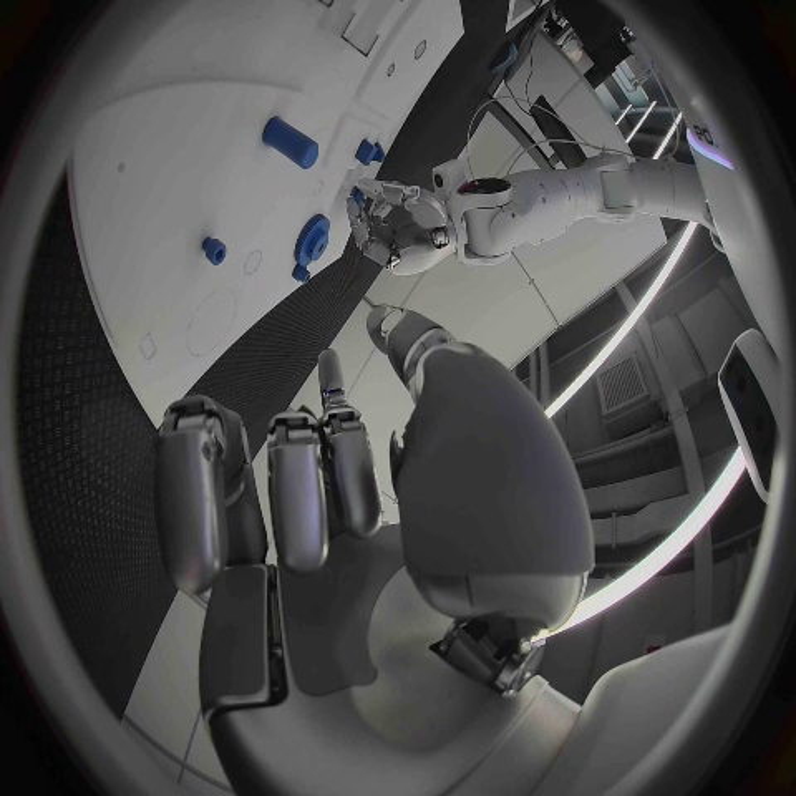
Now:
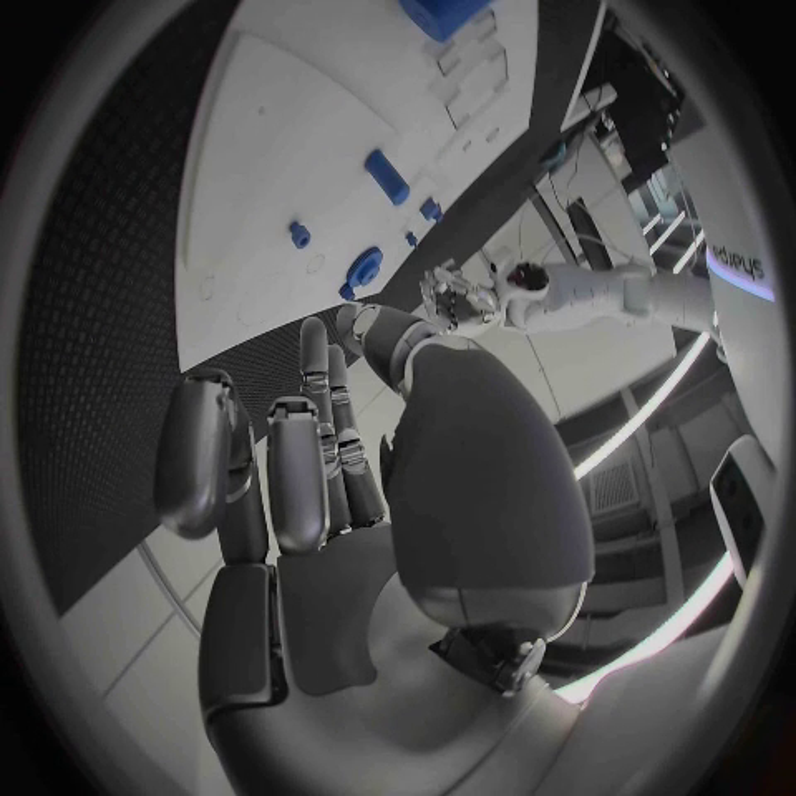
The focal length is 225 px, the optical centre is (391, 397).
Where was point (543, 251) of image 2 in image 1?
[510, 160]
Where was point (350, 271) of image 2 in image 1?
[296, 250]
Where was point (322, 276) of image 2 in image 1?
[266, 270]
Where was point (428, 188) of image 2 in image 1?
[357, 130]
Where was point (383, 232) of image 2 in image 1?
[321, 197]
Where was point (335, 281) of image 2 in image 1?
[284, 268]
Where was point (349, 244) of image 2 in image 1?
[284, 228]
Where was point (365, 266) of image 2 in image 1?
[312, 238]
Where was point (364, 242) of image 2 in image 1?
[302, 217]
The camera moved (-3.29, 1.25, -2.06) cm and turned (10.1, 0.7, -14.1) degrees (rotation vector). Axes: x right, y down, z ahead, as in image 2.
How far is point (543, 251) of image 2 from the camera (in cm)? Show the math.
Match in image 1: (510, 160)
Lens distortion: too large to triangulate
Depth ≈ 111.8 cm
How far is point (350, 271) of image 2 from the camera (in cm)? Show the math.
Match in image 1: (296, 250)
Lens distortion: too large to triangulate
Depth ≈ 29.7 cm
